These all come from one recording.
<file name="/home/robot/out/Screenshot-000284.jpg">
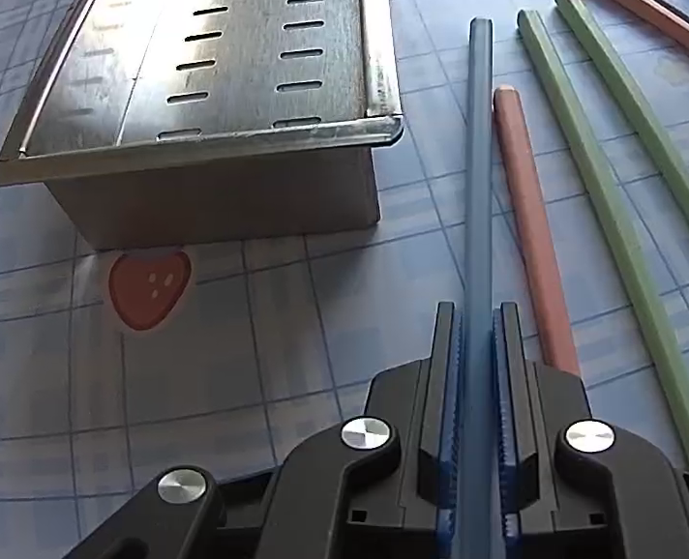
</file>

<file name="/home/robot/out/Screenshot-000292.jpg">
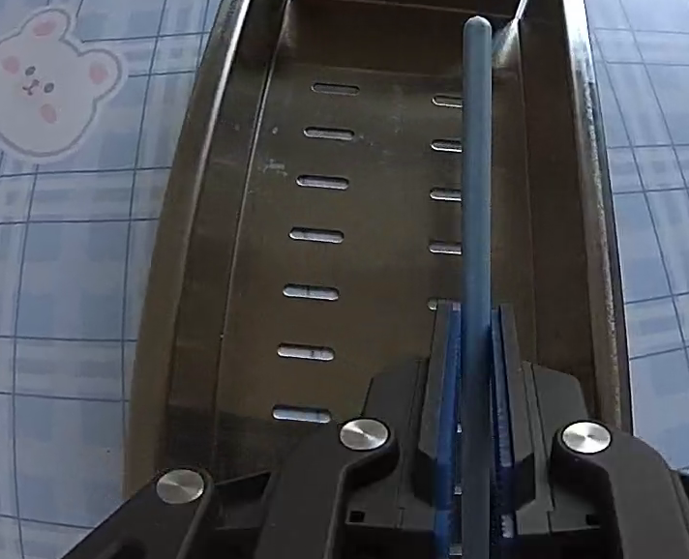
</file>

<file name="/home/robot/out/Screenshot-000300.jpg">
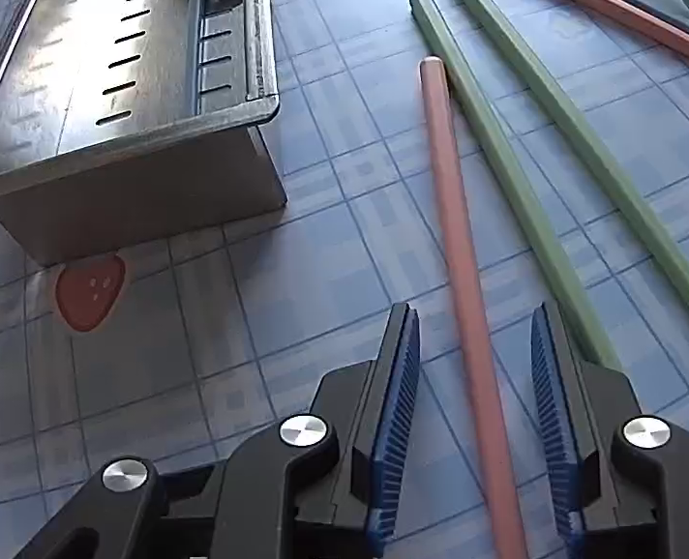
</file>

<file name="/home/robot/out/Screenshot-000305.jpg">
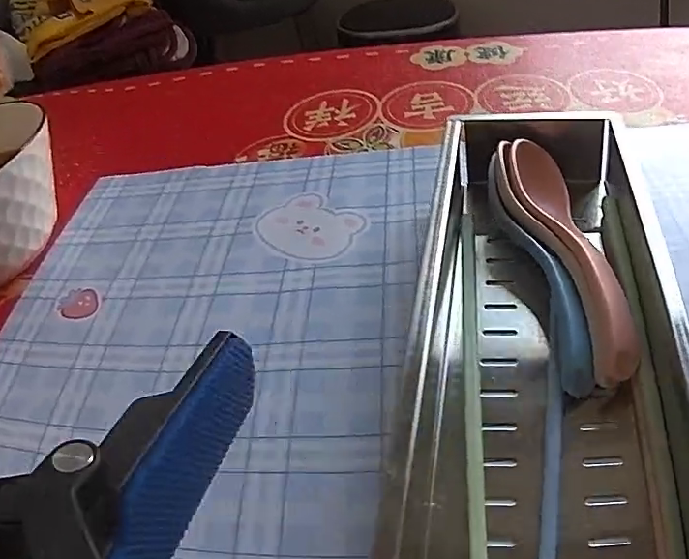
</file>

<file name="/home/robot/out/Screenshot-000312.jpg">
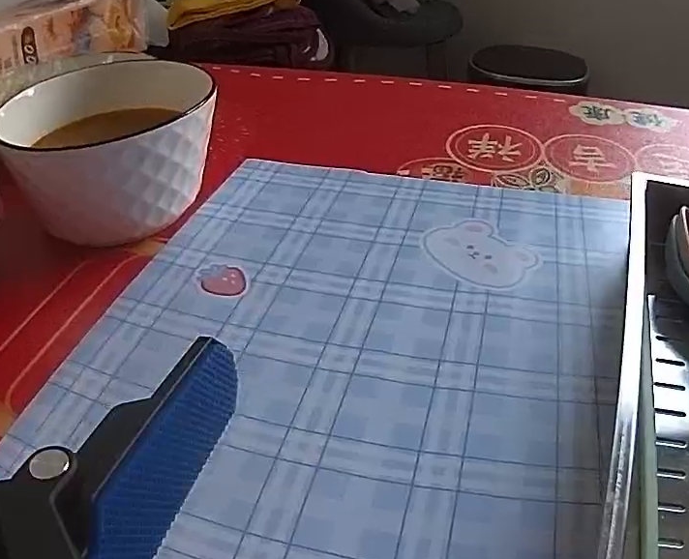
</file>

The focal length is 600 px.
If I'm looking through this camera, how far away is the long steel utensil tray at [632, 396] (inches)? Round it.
7
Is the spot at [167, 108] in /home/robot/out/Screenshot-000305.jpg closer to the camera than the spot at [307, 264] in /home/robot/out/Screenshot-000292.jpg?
No.
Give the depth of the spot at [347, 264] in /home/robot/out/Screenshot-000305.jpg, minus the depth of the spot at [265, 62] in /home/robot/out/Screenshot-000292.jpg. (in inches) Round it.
5
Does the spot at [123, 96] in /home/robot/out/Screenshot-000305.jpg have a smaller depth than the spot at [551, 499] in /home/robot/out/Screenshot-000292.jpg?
No.
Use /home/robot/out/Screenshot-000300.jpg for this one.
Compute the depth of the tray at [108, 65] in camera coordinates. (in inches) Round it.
8
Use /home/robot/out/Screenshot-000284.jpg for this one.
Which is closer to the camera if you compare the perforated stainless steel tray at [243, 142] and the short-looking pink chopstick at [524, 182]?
perforated stainless steel tray
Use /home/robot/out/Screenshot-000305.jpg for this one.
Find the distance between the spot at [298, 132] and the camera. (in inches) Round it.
17
